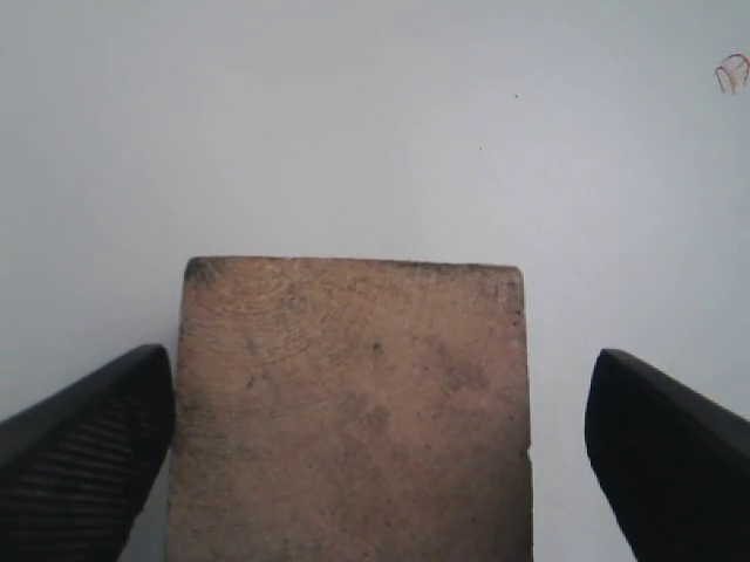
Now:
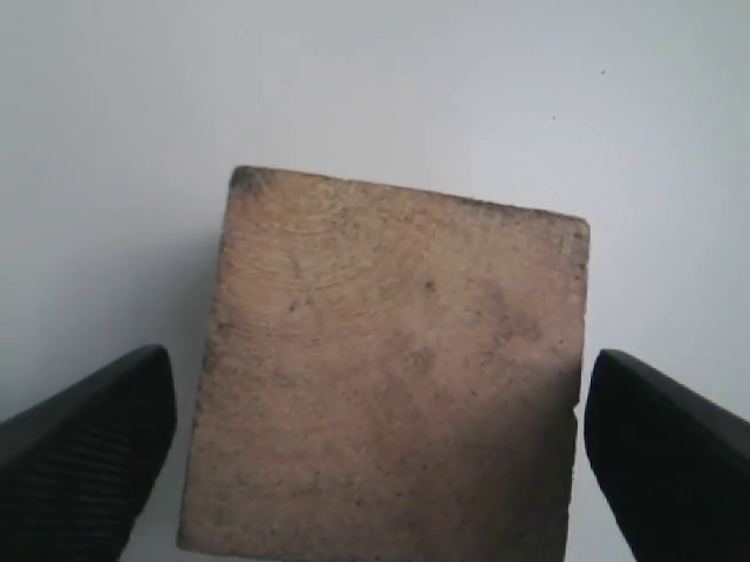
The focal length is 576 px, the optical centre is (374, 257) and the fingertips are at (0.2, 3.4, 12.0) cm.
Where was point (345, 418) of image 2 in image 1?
[308, 485]
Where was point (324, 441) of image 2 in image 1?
[290, 509]
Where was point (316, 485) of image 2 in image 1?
[286, 552]
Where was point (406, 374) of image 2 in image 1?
[362, 434]
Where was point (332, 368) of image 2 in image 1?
[292, 437]
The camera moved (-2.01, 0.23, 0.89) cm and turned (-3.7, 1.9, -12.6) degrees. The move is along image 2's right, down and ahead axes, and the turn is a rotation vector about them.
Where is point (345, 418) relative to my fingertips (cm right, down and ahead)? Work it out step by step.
Same point in image 1: (308, 485)
Lens distortion: small
Without the rotation = (308, 485) rotated by (3.7, -1.9, 12.6) degrees = (247, 423)
Disparity in x = 247 - 345 = -98 px
Pixels from centre = 247 - 374 = -127 px
Depth = (focal length * move right - pixels from centre * move ahead) / disparity = (576 * (-2.01) - (-127) * 0.89) / (-98) = (-1157.76 - (-113.03)) / (-98) = -1044.73 / (-98) = 10.7 cm
Right of the camera = (x - centre x) * depth / focal length = (345 - 374) * 10.7 / 576 = -0.5 cm
Down from the camera = (y - centre y) * depth / focal length = (418 - 257) * 10.7 / 576 = 3.0 cm
Offset = (right, down, depth) - fingertips = (-0.5, 3.0, 10.7) - (0.2, 3.4, 12.0) = (-0.7, -0.4, -1.3) cm
Between the fingers? yes
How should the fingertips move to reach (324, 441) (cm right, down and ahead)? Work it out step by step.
Same point in image 1: (290, 509)
Lens distortion: small
Without the rotation = (290, 509) rotated by (3.7, -1.9, 12.6) degrees = (225, 442)
Disparity in x = 225 - 324 = -99 px
Pixels from centre = 225 - 374 = -149 px
Depth = (focal length * move right - pixels from centre * move ahead) / disparity = (576 * (-2.01) - (-149) * 0.89) / (-99) = (-1157.76 - (-132.61)) / (-99) = -1025.15 / (-99) = 10.4 cm
Right of the camera = (x - centre x) * depth / focal length = (324 - 374) * 10.4 / 576 = -0.9 cm
Down from the camera = (y - centre y) * depth / focal length = (441 - 257) * 10.4 / 576 = 3.3 cm
Offset = (right, down, depth) - fingertips = (-0.9, 3.3, 10.4) - (0.2, 3.4, 12.0) = (-1.1, -0.1, -1.6) cm
Between the fingers? yes
